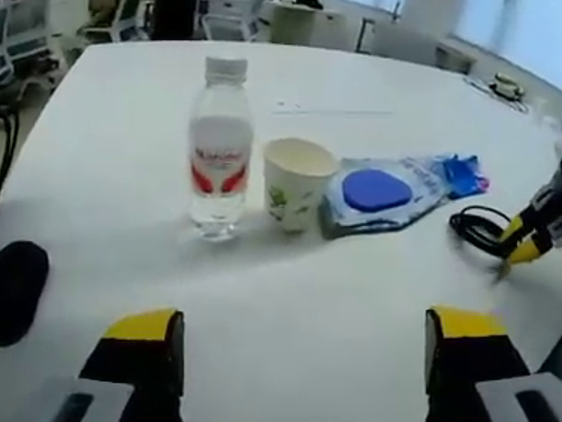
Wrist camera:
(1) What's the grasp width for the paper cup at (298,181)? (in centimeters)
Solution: Just about 5.8cm.
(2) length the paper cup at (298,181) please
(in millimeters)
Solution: 86mm end to end.
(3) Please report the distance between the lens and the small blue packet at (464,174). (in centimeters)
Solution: The camera is 50.1cm from the small blue packet at (464,174).
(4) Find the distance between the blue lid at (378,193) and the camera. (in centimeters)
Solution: Depth: 40.1cm.
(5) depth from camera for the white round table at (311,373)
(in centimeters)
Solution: Its depth is about 20.3cm.
